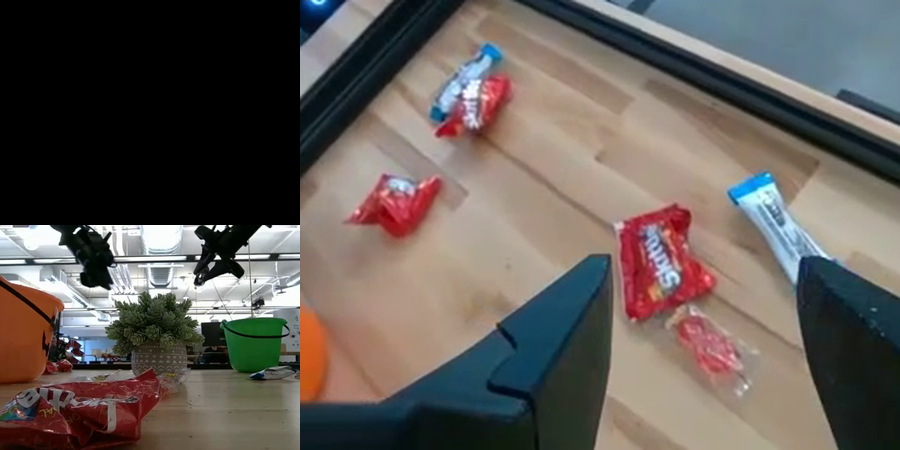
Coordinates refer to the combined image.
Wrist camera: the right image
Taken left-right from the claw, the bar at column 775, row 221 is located 6.2cm right.
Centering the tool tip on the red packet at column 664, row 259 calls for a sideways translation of 1.2cm left.
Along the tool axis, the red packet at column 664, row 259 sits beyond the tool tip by 25.6cm.
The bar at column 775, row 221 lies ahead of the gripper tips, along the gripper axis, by 25.5cm.
